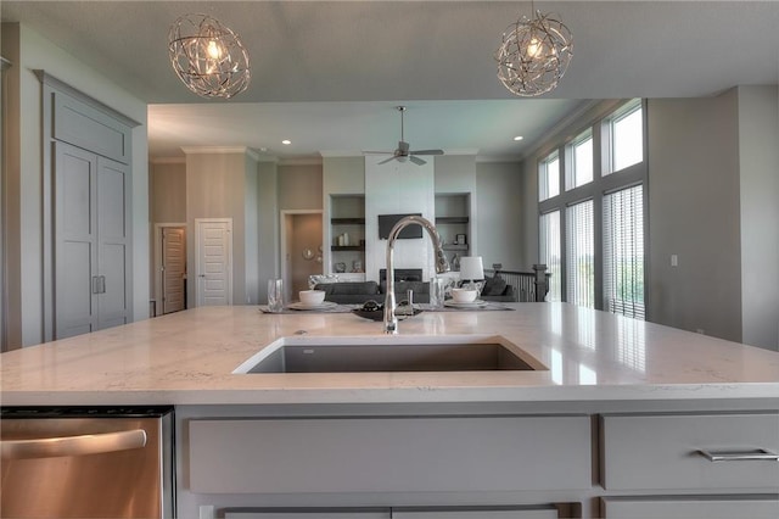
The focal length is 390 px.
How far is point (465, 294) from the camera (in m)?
2.06
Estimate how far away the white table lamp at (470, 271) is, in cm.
422.7
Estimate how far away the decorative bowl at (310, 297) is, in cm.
199.5
